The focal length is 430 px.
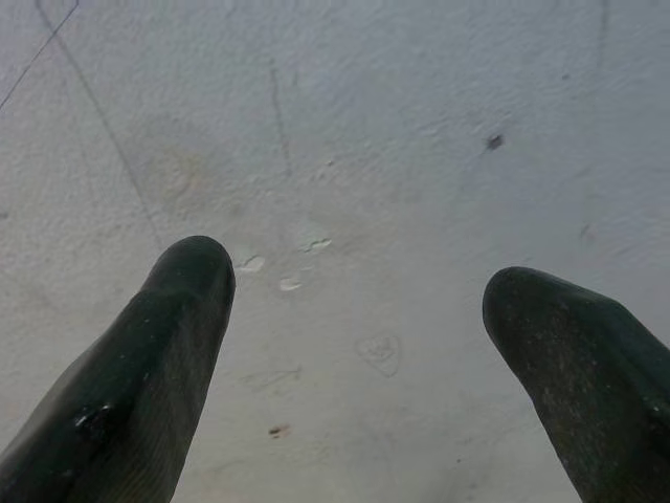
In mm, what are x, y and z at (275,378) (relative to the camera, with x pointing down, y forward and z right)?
(83, 274, -38)

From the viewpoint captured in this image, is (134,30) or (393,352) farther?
(393,352)

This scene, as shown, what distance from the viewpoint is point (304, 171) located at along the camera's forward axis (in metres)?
0.206

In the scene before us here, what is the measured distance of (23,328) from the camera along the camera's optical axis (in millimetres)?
247

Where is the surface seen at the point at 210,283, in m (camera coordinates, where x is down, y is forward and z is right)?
(0.007, 0.085, -0.025)

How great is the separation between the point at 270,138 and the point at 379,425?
21.2 centimetres

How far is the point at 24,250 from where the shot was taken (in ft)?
0.732

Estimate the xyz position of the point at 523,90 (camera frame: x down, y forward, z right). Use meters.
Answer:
(-0.072, 0.188, 0.085)

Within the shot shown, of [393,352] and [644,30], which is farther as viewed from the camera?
[393,352]

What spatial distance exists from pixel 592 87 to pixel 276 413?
0.262 metres

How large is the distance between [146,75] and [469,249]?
0.586ft

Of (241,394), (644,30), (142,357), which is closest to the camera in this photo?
(142,357)

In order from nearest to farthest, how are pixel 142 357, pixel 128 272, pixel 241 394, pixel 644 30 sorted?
pixel 142 357
pixel 644 30
pixel 128 272
pixel 241 394

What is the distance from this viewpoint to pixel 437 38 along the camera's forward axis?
17.8cm

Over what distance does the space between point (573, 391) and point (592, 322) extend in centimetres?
1.3

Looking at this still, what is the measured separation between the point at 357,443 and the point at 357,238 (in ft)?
0.553

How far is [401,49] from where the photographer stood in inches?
7.07

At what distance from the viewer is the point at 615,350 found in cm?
6.4

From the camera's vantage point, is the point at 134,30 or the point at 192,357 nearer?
the point at 192,357

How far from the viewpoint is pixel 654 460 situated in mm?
57

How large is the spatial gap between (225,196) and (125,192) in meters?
0.049

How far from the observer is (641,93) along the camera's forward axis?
0.620 feet

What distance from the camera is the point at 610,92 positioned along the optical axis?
18.9 centimetres
